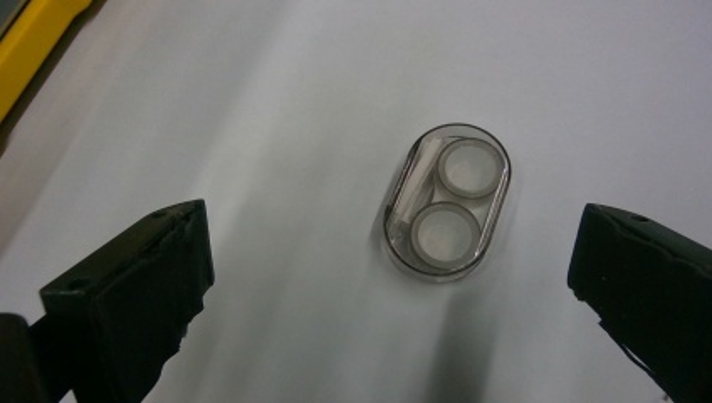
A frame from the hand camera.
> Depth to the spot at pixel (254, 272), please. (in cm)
Somewhere near 15.6 centimeters.
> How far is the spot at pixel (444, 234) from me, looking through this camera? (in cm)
That's 13.5 centimeters.
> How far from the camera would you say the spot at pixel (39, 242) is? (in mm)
I'd estimate 176 millimeters.
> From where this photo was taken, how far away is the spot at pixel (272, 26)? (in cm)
About 20.3 centimeters from the camera.
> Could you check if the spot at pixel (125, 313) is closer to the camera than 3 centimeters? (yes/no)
no
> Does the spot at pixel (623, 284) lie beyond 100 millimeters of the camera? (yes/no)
no
